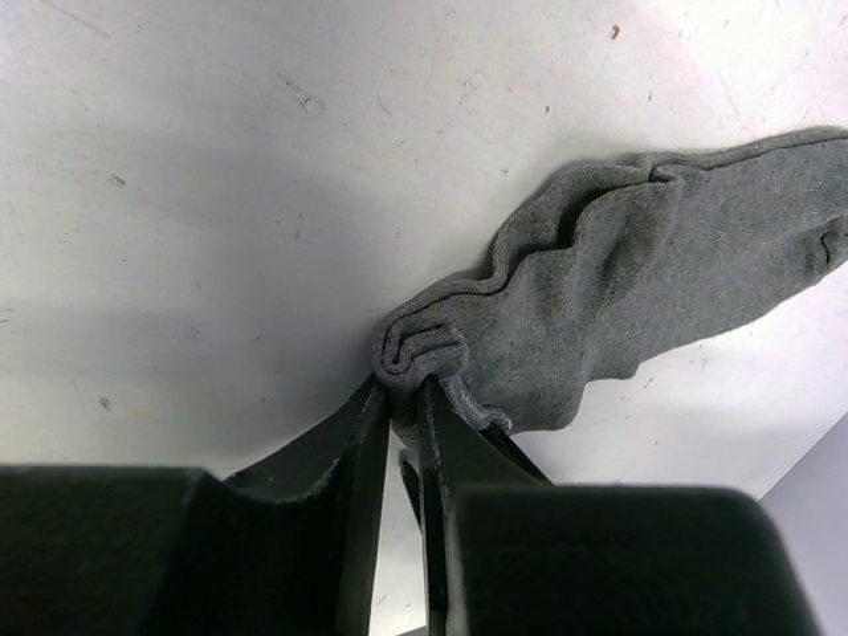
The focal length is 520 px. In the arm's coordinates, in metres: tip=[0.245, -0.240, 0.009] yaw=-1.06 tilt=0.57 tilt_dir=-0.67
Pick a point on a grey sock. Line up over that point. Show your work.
Grey sock: at (655, 255)
Spot straight below the gripper: (401, 383)
Error right in the picture ≈ 0.080 m
Error up in the picture ≈ 0.026 m
Picture right, in the arm's axes = (cos(yaw), sin(yaw)) = (cos(-1.06), sin(-1.06)) = (0.489, -0.872)
Picture up, in the arm's axes = (-sin(yaw), cos(yaw)) = (0.872, 0.489)
Move = error right · picture right + error up · picture up = 0.080 · (0.489, -0.872) + 0.026 · (0.872, 0.489) = (0.062, -0.057) m
Target = tip + move = (0.245, -0.240) + (0.062, -0.057) = (0.307, -0.297) m
Length of the move = √(0.062² + (-0.057)²) = 0.084 m
Lined up already (within 0.02 m)? 0.084 ≥ 0.02, so no
